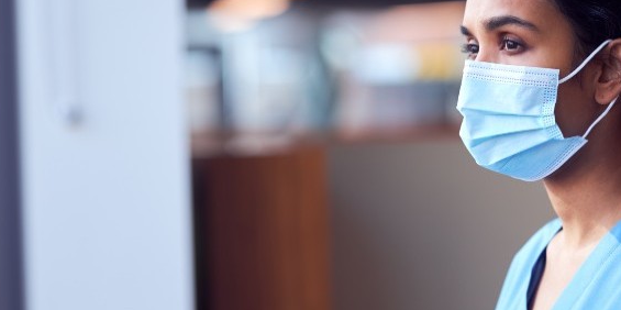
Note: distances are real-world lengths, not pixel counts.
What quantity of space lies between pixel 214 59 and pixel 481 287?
297 inches

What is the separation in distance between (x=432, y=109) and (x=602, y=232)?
28.2 feet

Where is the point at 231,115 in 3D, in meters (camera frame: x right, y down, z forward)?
(-0.97, -0.48, 10.26)

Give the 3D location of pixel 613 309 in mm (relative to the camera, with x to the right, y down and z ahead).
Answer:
(337, 172, 910)

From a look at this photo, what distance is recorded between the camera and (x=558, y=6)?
1.00 meters

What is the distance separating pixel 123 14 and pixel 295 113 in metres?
8.29

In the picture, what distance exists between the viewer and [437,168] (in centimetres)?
252

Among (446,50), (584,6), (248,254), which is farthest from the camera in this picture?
(446,50)

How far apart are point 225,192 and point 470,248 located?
754 millimetres

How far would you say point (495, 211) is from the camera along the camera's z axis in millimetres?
2468

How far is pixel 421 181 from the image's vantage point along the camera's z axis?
2531 mm

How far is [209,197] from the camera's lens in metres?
2.49

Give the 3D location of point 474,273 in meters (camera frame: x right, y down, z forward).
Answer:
(0.49, 0.36, 2.49)

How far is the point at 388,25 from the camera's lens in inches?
395

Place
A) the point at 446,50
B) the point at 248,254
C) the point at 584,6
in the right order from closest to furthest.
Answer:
the point at 584,6
the point at 248,254
the point at 446,50

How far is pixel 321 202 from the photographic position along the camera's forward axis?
248 centimetres

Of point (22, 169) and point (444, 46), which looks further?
point (444, 46)

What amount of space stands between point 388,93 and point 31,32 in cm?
825

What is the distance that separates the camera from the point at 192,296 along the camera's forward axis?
1.87 m

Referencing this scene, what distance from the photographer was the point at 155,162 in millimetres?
1823

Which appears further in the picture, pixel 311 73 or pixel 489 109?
pixel 311 73

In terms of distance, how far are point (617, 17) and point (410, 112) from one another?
8.74 m

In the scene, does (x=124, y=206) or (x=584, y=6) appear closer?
(x=584, y=6)
